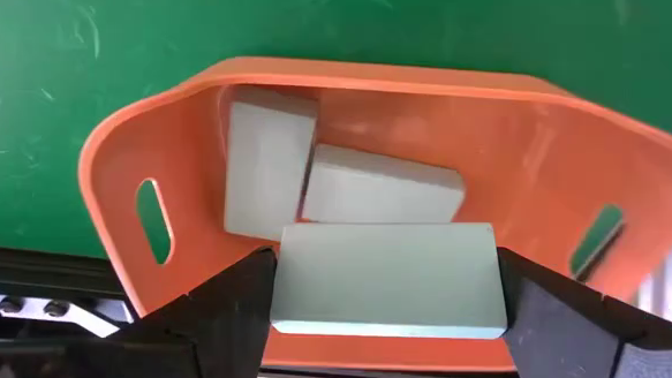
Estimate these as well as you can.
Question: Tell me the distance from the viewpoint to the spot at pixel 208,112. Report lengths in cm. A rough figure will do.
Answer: 14 centimeters, roughly.

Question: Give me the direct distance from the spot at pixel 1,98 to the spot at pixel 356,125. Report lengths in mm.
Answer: It's about 131 millimeters.

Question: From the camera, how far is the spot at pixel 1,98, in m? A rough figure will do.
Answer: 0.14 meters.

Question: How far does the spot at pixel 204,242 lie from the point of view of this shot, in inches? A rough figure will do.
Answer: I'd say 6 inches.

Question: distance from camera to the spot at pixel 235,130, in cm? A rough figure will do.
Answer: 13 centimeters, roughly.

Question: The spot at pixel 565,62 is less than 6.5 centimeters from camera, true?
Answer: No

